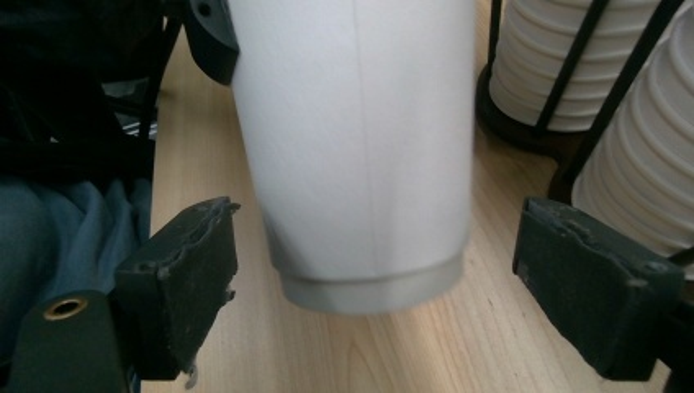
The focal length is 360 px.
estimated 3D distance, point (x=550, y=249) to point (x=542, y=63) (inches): 6.3
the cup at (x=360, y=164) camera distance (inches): 3.8
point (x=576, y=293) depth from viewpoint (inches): 2.9
